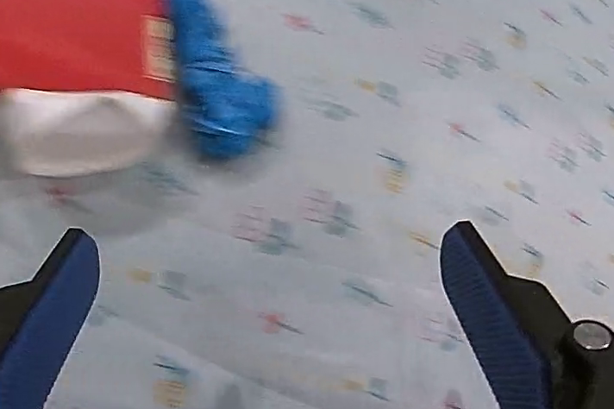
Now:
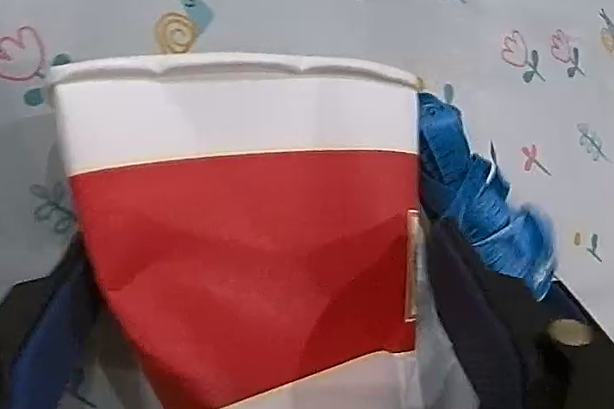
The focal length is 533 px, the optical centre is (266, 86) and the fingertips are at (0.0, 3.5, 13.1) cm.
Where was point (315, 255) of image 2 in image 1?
[87, 38]
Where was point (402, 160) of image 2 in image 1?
out of view
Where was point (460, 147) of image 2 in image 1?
[193, 10]
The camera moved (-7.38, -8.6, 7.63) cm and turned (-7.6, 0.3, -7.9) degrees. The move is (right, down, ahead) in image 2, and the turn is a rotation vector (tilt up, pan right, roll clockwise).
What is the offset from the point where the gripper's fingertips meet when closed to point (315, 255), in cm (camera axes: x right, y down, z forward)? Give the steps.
In image 1: (87, 38)
Lens distortion: small
Without the rotation = (87, 38) rotated by (7.6, -0.3, 7.9) degrees = (93, -60)
Shift in y = -60 - 255 = -315 px
Pixels from centre = -60 - 86 = -146 px
Depth = (focal length * move down - pixels from centre * move ahead) / shift = (533 * (-8.6) - (-146) * 7.63) / (-315) = (-4583.8 - (-1113.98)) / (-315) = -3469.82 / (-315) = 11.0 cm
Right of the camera = (x - centre x) * depth / focal length = (315 - 266) * 11.0 / 533 = 1.0 cm
Down from the camera = (y - centre y) * depth / focal length = (255 - 86) * 11.0 / 533 = 3.5 cm
Offset = (right, down, depth) - fingertips = (1.0, 3.5, 11.0) - (0.0, 3.5, 13.1) = (1.0, 0.0, -2.1) cm
Would the fingertips close on that exact spot? yes
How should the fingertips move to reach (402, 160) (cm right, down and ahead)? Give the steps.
In image 1: out of view, so can't triangulate
Depth ~ 11.9 cm
Right of the camera = (x - centre x) * depth / focal length = (402 - 266) * 11.9 / 533 = 3.0 cm
Down from the camera = (y - centre y) * depth / focal length = (160 - 86) * 11.9 / 533 = 1.7 cm
Offset = (right, down, depth) - fingertips = (3.0, 1.7, 11.9) - (0.0, 3.5, 13.1) = (3.0, -1.8, -1.2) cm
Would the fingertips close on that exact spot? no
